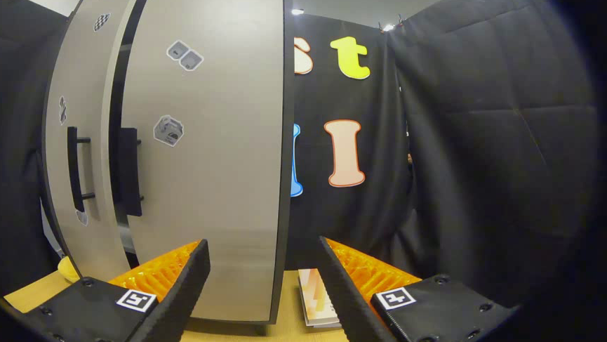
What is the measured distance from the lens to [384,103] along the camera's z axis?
969 millimetres

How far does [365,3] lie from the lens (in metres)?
0.966

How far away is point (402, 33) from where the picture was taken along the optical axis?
2.738 feet

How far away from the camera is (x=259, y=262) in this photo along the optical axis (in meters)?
0.346

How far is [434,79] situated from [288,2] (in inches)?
28.62

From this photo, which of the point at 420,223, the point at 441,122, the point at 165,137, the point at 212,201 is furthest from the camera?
the point at 420,223

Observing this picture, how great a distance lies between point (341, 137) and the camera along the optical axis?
2.999 ft

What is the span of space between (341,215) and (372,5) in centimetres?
138.3

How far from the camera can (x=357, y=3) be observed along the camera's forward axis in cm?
95.3

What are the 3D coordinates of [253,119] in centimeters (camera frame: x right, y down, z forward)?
(-6.8, -8.1, 29.2)

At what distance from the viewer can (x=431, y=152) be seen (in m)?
0.810

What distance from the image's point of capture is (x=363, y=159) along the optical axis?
959 millimetres

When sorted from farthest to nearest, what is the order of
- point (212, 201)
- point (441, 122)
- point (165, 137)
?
1. point (441, 122)
2. point (212, 201)
3. point (165, 137)

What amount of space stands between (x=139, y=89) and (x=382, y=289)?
0.363 metres

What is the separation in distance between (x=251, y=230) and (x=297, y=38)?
3.025 feet

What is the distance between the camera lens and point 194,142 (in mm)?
276

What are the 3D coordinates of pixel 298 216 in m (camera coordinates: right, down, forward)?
(-0.015, 0.206, 0.867)

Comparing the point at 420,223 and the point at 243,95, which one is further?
the point at 420,223

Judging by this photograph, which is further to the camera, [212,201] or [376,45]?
[376,45]

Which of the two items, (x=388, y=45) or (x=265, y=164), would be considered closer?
(x=265, y=164)

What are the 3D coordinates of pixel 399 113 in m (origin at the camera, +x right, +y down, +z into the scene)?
(0.471, -0.293, 0.964)

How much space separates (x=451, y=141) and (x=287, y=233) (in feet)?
2.350

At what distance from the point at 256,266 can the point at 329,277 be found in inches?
10.44
